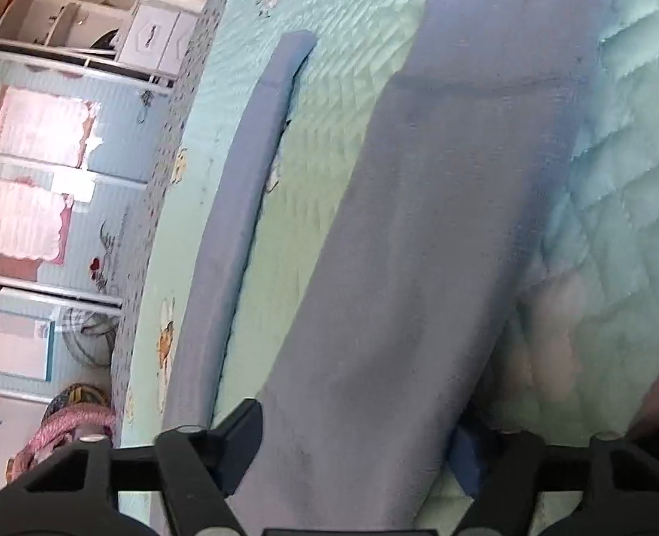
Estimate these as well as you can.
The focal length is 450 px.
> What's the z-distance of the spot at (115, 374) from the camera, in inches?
about 56 inches
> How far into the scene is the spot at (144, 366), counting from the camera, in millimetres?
about 776 millimetres
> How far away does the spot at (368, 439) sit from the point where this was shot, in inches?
about 6 inches
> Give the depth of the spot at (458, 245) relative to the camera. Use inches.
about 5 inches
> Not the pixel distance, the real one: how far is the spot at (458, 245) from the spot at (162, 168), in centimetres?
about 112 centimetres
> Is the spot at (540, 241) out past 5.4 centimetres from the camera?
yes
